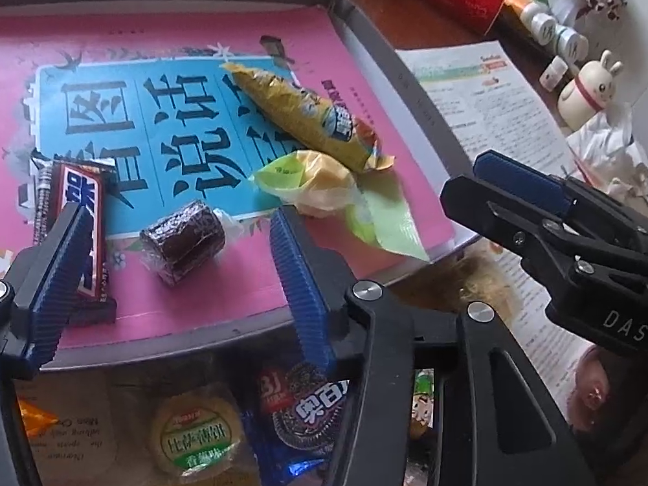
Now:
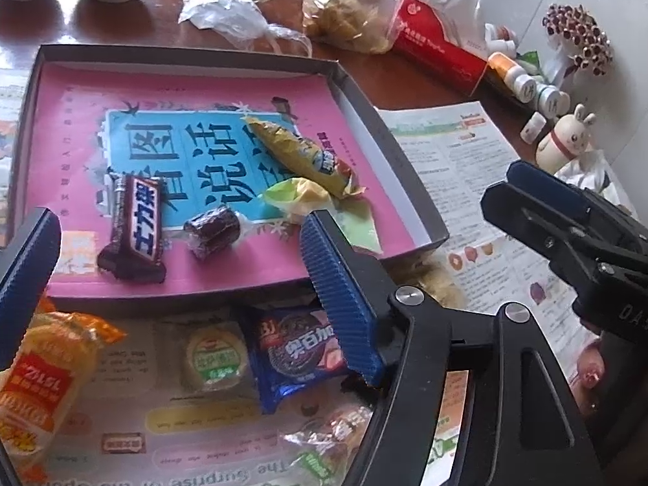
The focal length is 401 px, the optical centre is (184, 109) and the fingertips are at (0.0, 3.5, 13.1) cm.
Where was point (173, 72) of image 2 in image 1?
[127, 10]
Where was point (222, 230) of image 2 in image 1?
[196, 244]
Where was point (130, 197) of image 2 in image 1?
[58, 196]
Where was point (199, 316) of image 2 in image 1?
[170, 372]
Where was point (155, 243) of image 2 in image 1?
[95, 267]
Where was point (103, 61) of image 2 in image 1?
[35, 2]
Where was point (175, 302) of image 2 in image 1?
[132, 352]
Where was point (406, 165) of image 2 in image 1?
[438, 120]
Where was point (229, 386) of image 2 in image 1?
[216, 473]
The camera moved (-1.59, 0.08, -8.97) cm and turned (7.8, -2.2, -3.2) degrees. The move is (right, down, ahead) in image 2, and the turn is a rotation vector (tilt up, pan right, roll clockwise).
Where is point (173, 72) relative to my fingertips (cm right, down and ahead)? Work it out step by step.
Same point in image 1: (127, 10)
Lens distortion: small
Without the rotation = (127, 10) rotated by (-7.8, 2.2, 3.2) degrees = (148, 64)
Disparity in x = 148 - 173 = -25 px
Pixels from centre = 148 - 184 = -36 px
Depth = (focal length · move right - pixels from centre · move ahead) / disparity = (401 · (-1.59) - (-36) · (-8.97)) / (-25) = (-637.59 - 322.92) / (-25) = -960.51 / (-25) = 38.4 cm
Right of the camera = (x - centre x) · depth / focal length = (173 - 184) · 38.4 / 401 = -1.1 cm
Down from the camera = (y - centre y) · depth / focal length = (72 - 109) · 38.4 / 401 = -3.5 cm
Offset = (right, down, depth) - fingertips = (-1.1, -3.5, 38.4) - (0.0, 3.5, 13.1) = (-1.1, -7.0, 25.3) cm
Between the fingers? no
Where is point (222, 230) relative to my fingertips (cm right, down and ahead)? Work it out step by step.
Same point in image 1: (196, 244)
Lens distortion: small
Without the rotation = (196, 244) rotated by (-7.8, 2.2, 3.2) degrees = (203, 309)
Disparity in y = 309 - 230 = 79 px
Pixels from centre = 309 - 109 = 200 px
Depth = (focal length · move down - pixels from centre · move ahead) / disparity = (401 · 0.08 - 200 · (-8.97)) / 79 = (32.08 - (-1794)) / 79 = 1826.08 / 79 = 23.1 cm
Right of the camera ≈ 2.3 cm
Down from the camera ≈ 7.2 cm
Offset = (right, down, depth) - fingertips = (2.3, 7.2, 23.1) - (0.0, 3.5, 13.1) = (2.3, 3.7, 10.0) cm
Between the fingers? no
